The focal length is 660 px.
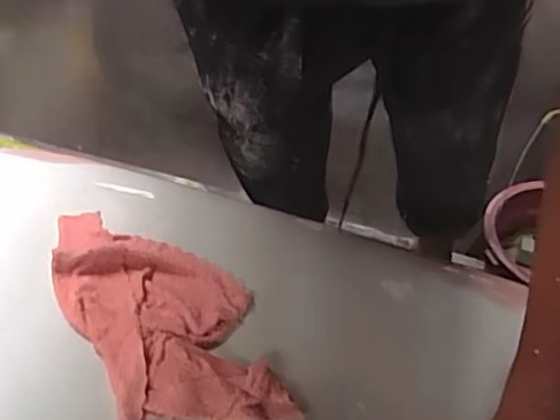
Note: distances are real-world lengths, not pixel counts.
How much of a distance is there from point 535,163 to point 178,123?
1347 millimetres

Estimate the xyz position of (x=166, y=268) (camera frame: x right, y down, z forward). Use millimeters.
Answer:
(-92, 49, 535)

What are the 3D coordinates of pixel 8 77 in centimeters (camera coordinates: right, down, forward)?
(-82.5, -39.7, 205.7)

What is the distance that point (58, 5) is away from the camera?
209.6 cm

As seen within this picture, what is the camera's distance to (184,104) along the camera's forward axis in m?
2.205

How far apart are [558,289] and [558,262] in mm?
15

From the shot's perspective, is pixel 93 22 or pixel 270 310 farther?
pixel 93 22

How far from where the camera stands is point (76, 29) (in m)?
2.117

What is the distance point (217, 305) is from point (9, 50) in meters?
1.817

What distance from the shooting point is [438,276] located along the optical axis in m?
0.570

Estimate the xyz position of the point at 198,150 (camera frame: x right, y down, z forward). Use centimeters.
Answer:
(-26.9, -19.3, 221.1)

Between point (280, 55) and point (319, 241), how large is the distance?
0.210 m

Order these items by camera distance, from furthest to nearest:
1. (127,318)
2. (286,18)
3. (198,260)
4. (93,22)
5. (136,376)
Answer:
(93,22) > (286,18) > (198,260) > (127,318) > (136,376)

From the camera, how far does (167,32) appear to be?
2175mm

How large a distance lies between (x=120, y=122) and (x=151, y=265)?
1703 mm

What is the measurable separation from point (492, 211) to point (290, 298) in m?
0.665

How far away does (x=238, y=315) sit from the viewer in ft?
1.668

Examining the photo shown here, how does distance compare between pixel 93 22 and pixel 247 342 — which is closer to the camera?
pixel 247 342

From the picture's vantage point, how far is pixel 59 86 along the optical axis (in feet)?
6.915

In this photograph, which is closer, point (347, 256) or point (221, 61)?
point (347, 256)

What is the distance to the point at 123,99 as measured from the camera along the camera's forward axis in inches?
85.01

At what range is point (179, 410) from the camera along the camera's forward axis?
0.425m

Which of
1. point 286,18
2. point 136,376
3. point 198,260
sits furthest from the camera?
point 286,18
